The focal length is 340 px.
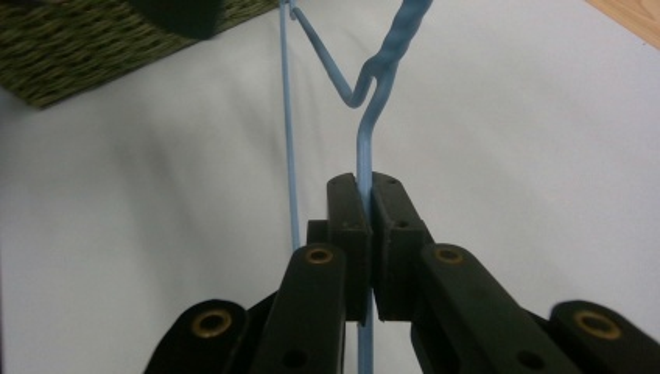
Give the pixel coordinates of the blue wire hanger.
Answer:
(361, 147)

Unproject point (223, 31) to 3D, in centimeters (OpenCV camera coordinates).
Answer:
(-9.6, -14.0, 30.4)

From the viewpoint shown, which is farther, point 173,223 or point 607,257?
point 173,223

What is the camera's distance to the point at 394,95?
25.7 cm

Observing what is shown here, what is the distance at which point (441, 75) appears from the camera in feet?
0.850

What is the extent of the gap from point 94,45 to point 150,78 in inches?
1.77

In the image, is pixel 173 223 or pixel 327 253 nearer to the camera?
pixel 327 253

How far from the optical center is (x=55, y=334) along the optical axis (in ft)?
0.699

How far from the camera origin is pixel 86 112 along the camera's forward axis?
0.932 feet

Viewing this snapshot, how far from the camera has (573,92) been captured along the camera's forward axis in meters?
0.240

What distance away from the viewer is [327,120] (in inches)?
10.03

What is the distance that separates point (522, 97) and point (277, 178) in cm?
18.5

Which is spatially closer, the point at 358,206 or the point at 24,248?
the point at 358,206

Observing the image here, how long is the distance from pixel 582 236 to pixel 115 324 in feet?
0.955

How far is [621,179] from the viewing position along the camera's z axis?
0.691 feet

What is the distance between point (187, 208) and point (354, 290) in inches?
7.55

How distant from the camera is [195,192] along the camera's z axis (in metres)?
0.243

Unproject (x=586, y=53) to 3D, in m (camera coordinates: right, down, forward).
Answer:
(0.193, -0.100, 0.252)
